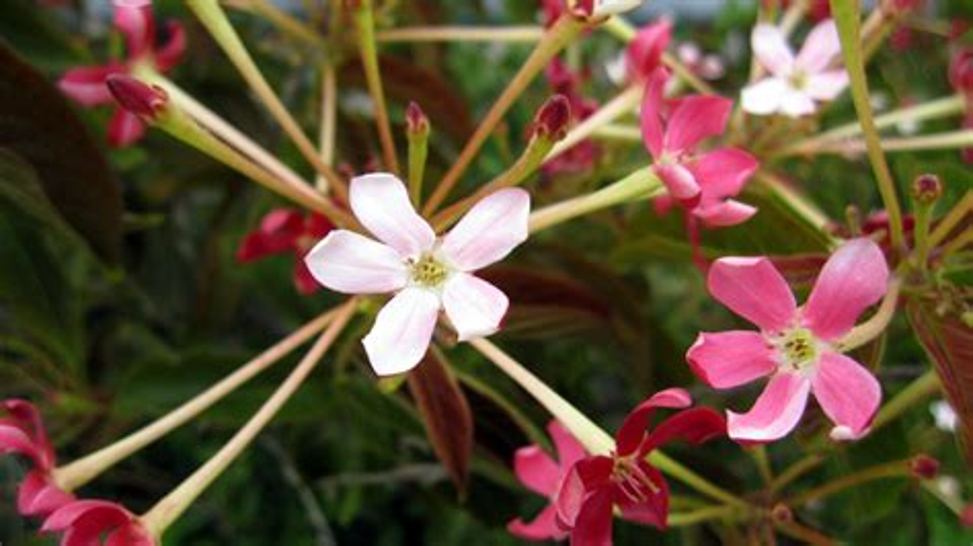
From the red flower at pixel [545, 481] to the pink petal at pixel [846, 288] it is 3 in.
The five-petaled flower at pixel [419, 267] sits 11 in from the camera.
Straight-line distance, the long floral tube at pixel [183, 411] to the spot at pixel [758, 370]: 4 in.
The estimated distance from the five-petaled flower at pixel [419, 267] to the leaf at pixel [444, 415] is 2 in.
The distance between the lens and the long floral tube at pixel [183, 411] is 12 in.
Looking through the camera, the pink petal at pixel [846, 288] is about 11 in away.
Along the camera's viewing axis, the white petal at pixel [356, 263] is 11 in out.
